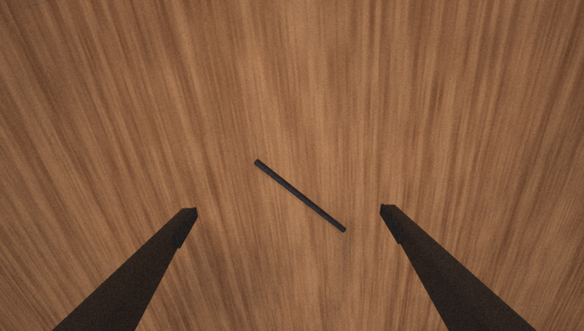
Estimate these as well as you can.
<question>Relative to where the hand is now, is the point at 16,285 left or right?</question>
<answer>In the photo, the point at 16,285 is found to the left of the gripper.</answer>
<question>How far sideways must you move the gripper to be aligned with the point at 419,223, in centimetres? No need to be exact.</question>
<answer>The lateral move that lines the hand up with the point at 419,223 is 9 cm right.</answer>
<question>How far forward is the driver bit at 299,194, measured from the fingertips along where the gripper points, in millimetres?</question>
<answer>The forward distance from the fingertips along the approach axis to the driver bit at 299,194 is 33 mm.</answer>
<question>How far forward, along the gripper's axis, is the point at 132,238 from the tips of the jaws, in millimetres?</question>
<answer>Looking down the gripper's axis, the fingertips are behind the point at 132,238 by 35 mm.</answer>
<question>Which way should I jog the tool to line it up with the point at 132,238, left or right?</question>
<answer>In this image, the point at 132,238 sits on the gripper's left.</answer>
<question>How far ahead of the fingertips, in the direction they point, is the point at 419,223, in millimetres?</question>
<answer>The point at 419,223 lies ahead of the gripper tips, along the gripper axis, by 36 mm.</answer>
